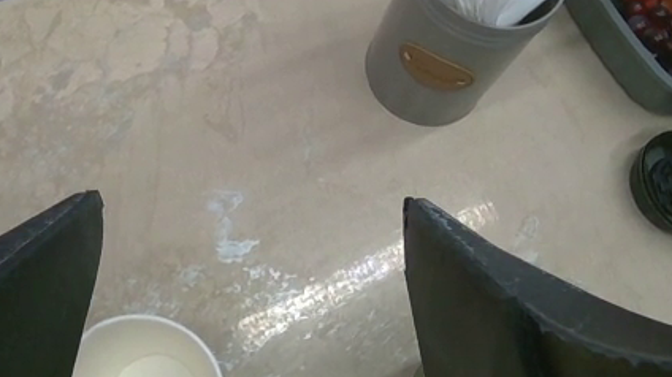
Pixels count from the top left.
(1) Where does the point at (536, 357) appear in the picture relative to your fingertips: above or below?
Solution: below
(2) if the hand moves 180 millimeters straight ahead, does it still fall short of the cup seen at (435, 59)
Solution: yes
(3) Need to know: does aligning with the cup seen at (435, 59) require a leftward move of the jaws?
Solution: no
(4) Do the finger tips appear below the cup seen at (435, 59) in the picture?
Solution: yes
